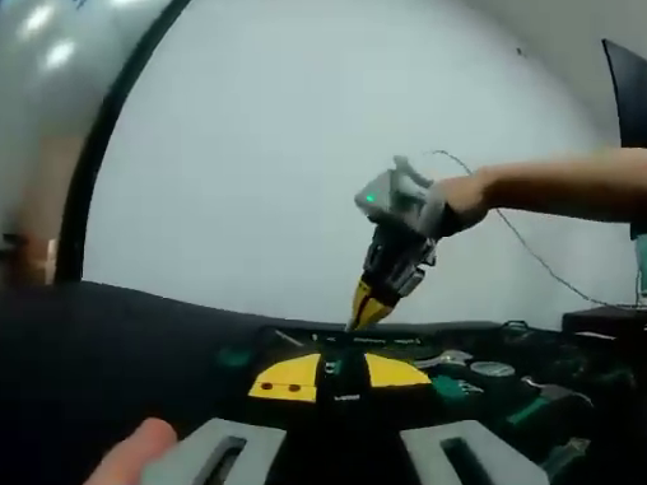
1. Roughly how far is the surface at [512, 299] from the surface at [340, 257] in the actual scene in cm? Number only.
72
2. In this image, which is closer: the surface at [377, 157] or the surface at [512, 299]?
surface at [377, 157]
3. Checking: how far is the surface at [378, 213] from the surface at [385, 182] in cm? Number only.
3
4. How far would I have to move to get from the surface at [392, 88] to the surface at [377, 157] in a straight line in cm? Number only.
27
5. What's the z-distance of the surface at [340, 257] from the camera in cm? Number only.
67
